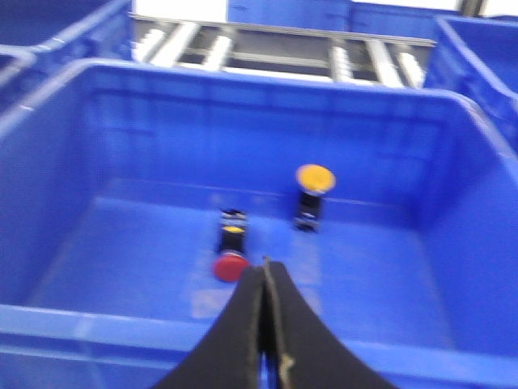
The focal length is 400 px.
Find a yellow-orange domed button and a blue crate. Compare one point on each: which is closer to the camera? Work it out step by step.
Yellow-orange domed button: at (313, 177), depth ≈ 42.0 cm
Blue crate: at (125, 156), depth ≈ 49.1 cm
Compare the depths: 42.0 < 49.1
Answer: yellow-orange domed button
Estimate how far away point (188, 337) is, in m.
0.188
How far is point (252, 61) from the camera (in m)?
1.000
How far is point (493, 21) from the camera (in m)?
0.625
